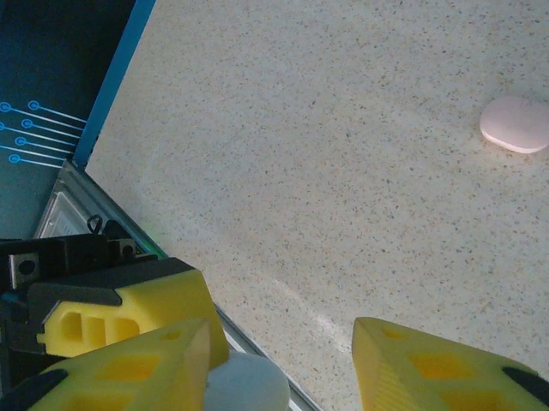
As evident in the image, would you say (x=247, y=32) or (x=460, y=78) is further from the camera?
(x=247, y=32)

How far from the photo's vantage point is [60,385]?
0.058 m

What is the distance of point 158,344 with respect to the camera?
0.240 feet

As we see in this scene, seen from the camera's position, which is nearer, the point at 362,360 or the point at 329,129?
the point at 362,360

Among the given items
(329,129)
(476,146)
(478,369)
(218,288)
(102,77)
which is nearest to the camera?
(478,369)

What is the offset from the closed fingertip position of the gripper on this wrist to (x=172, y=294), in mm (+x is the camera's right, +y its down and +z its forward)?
(-36, -6, 20)

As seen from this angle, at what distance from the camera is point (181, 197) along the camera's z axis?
51.5 centimetres

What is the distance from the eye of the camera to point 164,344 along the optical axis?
0.073 m

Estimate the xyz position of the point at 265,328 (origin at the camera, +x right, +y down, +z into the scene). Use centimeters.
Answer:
(-1.3, 15.0, 42.0)

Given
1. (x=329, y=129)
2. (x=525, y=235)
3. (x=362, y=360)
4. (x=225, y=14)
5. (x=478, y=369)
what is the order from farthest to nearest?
(x=225, y=14)
(x=329, y=129)
(x=525, y=235)
(x=362, y=360)
(x=478, y=369)

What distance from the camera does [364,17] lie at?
0.391 meters

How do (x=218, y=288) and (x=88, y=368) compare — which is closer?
(x=88, y=368)

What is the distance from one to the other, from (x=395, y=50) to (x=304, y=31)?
126 mm

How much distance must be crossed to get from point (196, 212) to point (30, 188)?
1.408 feet

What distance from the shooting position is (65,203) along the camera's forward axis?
0.682 metres

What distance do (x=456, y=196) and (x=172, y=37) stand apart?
1.658 feet

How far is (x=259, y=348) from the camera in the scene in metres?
0.422

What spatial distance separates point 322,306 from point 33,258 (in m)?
0.305

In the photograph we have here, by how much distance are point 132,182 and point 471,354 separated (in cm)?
59.2

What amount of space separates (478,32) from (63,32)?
64.4 cm

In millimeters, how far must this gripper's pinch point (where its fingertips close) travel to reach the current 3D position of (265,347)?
353

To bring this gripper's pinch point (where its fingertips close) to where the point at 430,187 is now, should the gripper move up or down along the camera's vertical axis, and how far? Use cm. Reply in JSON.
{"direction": "up", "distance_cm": 5.6}

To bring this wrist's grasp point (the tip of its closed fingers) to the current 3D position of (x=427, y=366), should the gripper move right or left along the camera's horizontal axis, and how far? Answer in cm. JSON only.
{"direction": "right", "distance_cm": 3.1}

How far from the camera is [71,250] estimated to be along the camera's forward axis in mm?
148

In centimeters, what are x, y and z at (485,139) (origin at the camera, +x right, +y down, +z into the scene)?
(20.0, -6.7, 31.7)

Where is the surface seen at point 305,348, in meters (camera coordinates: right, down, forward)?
(0.035, 0.164, 0.390)

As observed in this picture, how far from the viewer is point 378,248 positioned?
359 mm
